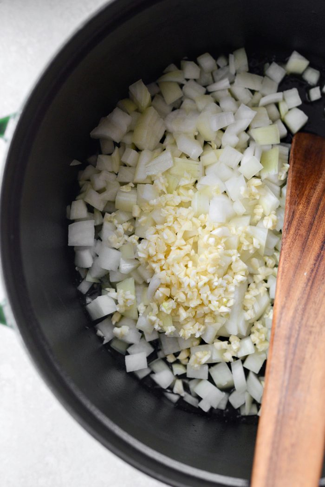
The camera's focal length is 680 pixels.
- I'm wondering how far the chopped white onion piece at 238,376 is from the spot at pixel 207,272. Use m.
= 0.050
- I'm wondering how far the spot at pixel 301,31 is from the spot at pixel 143,383. Use m.
= 0.170
- Where along the depth axis is the spot at pixel 301,31, counting from the camera in m?
= 0.302
- How far away does the chopped white onion piece at 238,376 sit from the point where this was shot in m?
= 0.297
